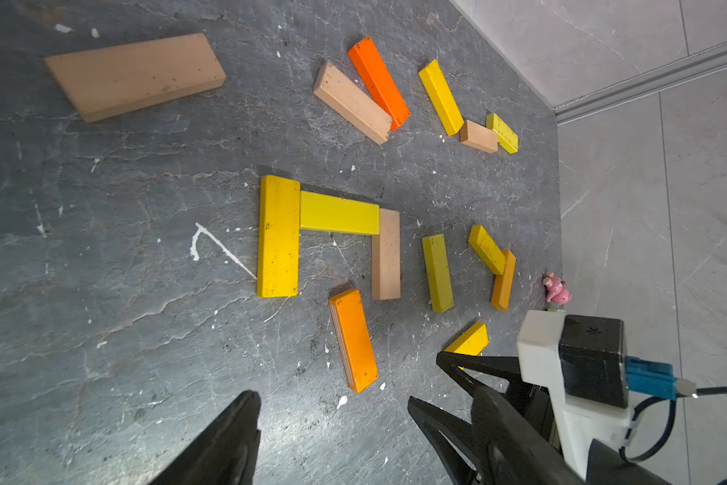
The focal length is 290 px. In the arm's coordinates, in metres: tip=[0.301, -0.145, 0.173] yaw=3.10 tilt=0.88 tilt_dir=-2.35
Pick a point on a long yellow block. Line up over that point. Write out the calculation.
Long yellow block: pixel (278, 256)
Where the gripper would land: (234, 342)
Offset right in the image ≈ 0.025 m
Offset up in the image ≈ 0.061 m
Image right, in the arm's axes = (cos(yaw), sin(yaw)) = (cos(3.10), sin(3.10)) = (-0.999, 0.042)
Image up, in the arm's axes = (-sin(yaw), cos(yaw)) = (-0.042, -0.999)
Move = offset right * image right + offset up * image up = 0.025 * (-0.999, 0.042) + 0.061 * (-0.042, -0.999) = (-0.028, -0.060) m
Target = tip + move = (0.301, -0.145) + (-0.028, -0.060) = (0.273, -0.205) m
Distance to move = sqrt((-0.028)^2 + (-0.060)^2) = 0.066 m
Lined up to begin with (within 0.02 m)? 0.066 >= 0.02, so no
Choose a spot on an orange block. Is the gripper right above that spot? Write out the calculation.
Orange block: pixel (364, 54)
Where the gripper would land: (234, 342)
Offset right in the image ≈ 0.106 m
Offset up in the image ≈ 0.263 m
Image right, in the arm's axes = (cos(yaw), sin(yaw)) = (cos(3.10), sin(3.10)) = (-0.999, 0.042)
Image up, in the arm's axes = (-sin(yaw), cos(yaw)) = (-0.042, -0.999)
Move = offset right * image right + offset up * image up = 0.106 * (-0.999, 0.042) + 0.263 * (-0.042, -0.999) = (-0.117, -0.258) m
Target = tip + move = (0.301, -0.145) + (-0.117, -0.258) = (0.184, -0.403) m
Distance to move = sqrt((-0.117)^2 + (-0.258)^2) = 0.283 m
Lined up (within 0.02 m)? 0.283 >= 0.02, so no
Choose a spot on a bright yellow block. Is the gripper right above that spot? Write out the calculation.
Bright yellow block: pixel (432, 77)
Where the gripper would land: (234, 342)
Offset right in the image ≈ 0.218 m
Offset up in the image ≈ 0.289 m
Image right, in the arm's axes = (cos(yaw), sin(yaw)) = (cos(3.10), sin(3.10)) = (-0.999, 0.042)
Image up, in the arm's axes = (-sin(yaw), cos(yaw)) = (-0.042, -0.999)
Move = offset right * image right + offset up * image up = 0.218 * (-0.999, 0.042) + 0.289 * (-0.042, -0.999) = (-0.230, -0.280) m
Target = tip + move = (0.301, -0.145) + (-0.230, -0.280) = (0.071, -0.425) m
Distance to move = sqrt((-0.230)^2 + (-0.280)^2) = 0.362 m
Lined up (within 0.02 m)? 0.362 >= 0.02, so no
